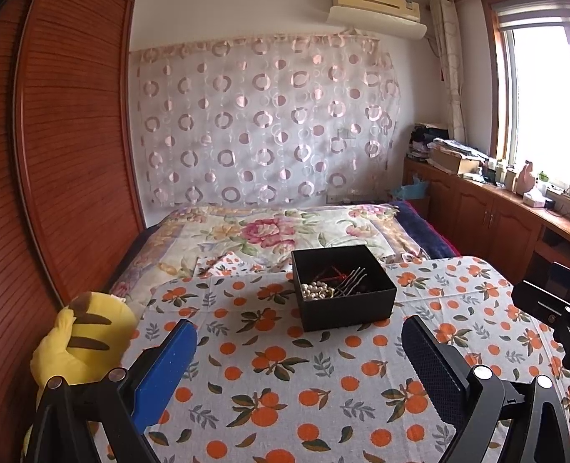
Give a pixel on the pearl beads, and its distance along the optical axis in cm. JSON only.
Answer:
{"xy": [316, 289], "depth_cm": 36.2}

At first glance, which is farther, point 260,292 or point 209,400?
point 260,292

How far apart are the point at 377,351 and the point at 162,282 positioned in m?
0.73

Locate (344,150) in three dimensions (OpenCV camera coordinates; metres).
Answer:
(0.503, -0.707, 2.106)

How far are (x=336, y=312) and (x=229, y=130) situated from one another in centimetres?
197.4

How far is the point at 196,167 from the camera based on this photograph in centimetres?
205.9

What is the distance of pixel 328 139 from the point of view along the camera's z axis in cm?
206.9

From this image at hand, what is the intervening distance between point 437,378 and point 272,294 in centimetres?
34.7

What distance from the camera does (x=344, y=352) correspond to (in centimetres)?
28.7

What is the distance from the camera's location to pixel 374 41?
169.7 cm

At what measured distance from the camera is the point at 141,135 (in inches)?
73.83

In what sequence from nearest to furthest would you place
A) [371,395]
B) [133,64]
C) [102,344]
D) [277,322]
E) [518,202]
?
[371,395] → [277,322] → [102,344] → [518,202] → [133,64]

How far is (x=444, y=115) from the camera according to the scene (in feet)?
6.29

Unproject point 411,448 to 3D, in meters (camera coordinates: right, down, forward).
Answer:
(0.119, 0.209, 0.157)

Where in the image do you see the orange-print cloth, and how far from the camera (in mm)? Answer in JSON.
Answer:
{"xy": [300, 402], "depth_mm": 227}

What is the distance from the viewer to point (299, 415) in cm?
21.2

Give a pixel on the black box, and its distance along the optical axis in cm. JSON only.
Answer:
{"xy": [343, 287], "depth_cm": 35.8}

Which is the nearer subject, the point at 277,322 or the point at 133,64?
the point at 277,322

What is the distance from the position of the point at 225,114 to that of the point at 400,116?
5.013 ft

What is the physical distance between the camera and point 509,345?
23.7cm
